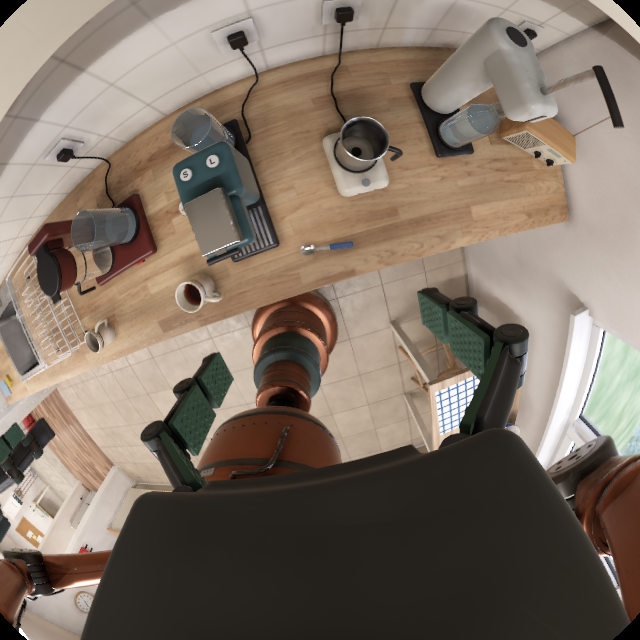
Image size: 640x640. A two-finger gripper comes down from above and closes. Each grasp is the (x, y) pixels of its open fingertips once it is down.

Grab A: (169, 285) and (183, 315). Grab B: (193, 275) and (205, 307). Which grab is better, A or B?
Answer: B

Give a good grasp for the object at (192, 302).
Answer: [[191, 275], [205, 308]]

